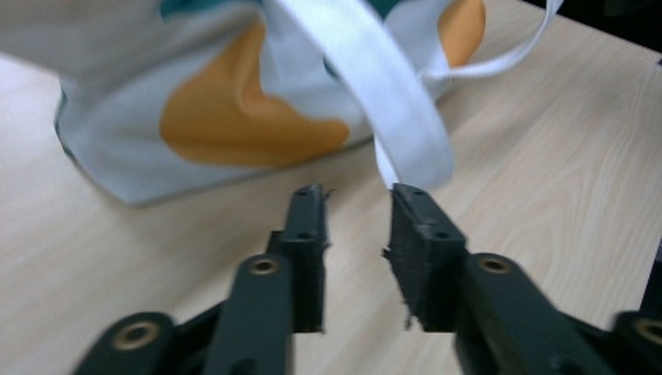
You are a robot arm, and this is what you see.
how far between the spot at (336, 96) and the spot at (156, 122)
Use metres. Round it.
about 0.10 m
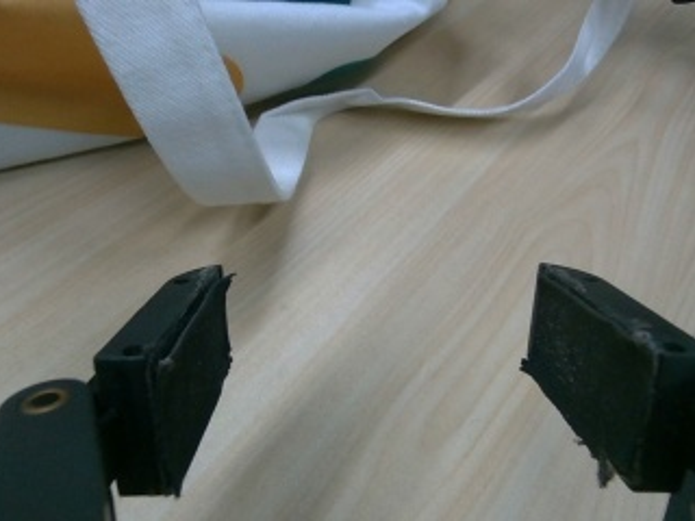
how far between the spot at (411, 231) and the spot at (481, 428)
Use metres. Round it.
about 0.08 m
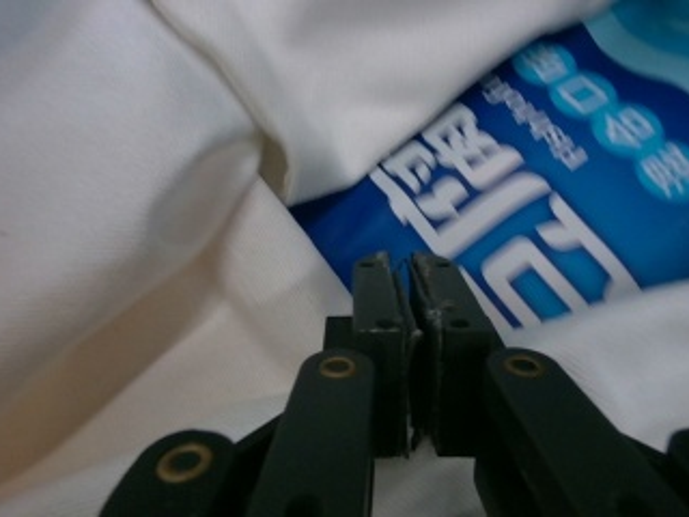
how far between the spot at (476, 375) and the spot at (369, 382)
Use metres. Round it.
about 0.02 m
